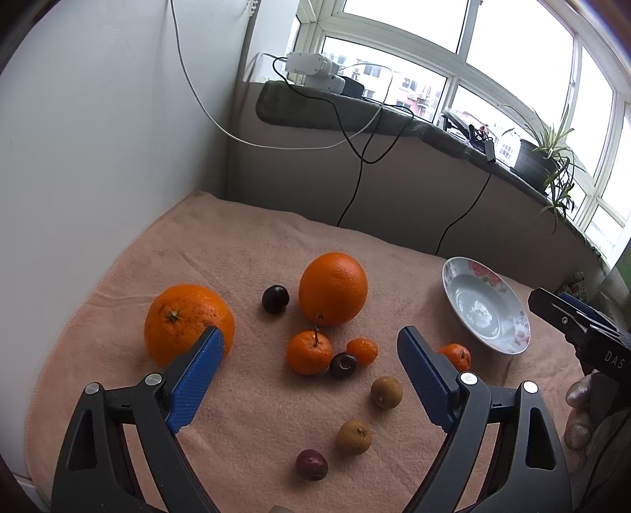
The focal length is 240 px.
[request] Give the dark round plum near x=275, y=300's coordinates in the camera frame, in cm, with axes x forward, y left, z up.
[reply] (22.2, 3.3, -3.5)
